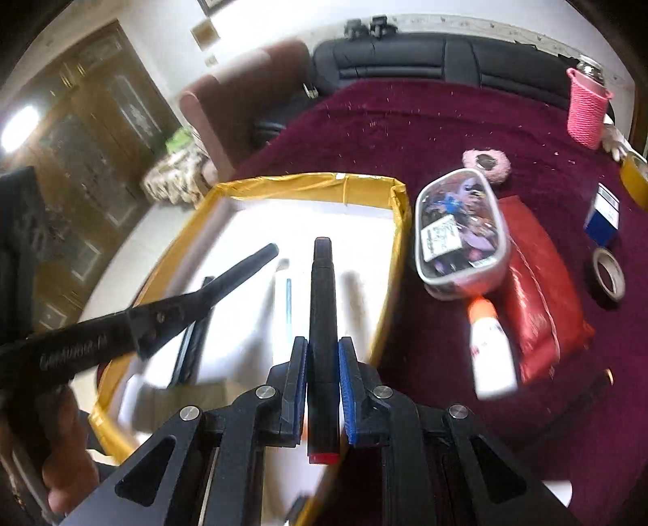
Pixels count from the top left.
the pink scrunchie observed depth: 8 in
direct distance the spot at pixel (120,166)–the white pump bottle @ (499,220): can't see any white pump bottle
white glue bottle (x, y): (488,344)
distance camera to the spot at pixel (175,120): 85 in
